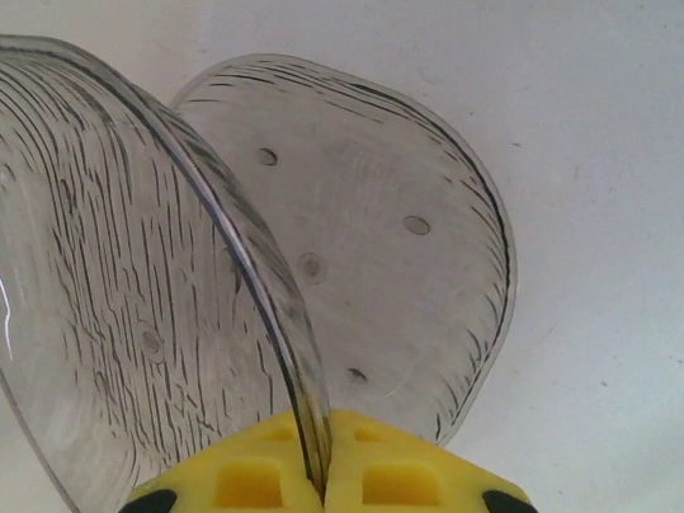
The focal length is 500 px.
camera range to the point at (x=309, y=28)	0.171 m
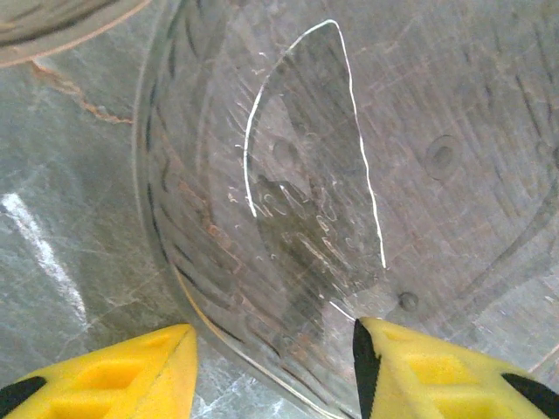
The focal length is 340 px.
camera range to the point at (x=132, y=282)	0.083 m
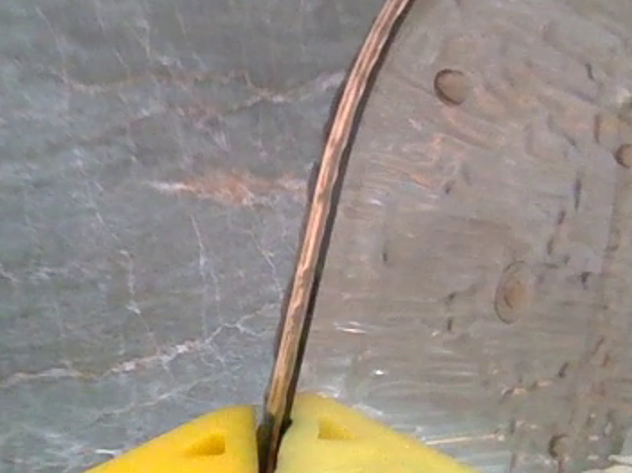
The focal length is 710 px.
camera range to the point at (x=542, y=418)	0.149 m
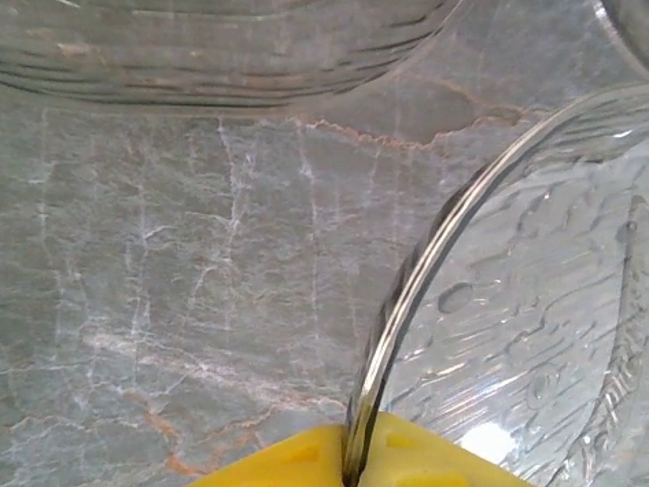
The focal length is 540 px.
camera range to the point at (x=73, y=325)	0.135 m
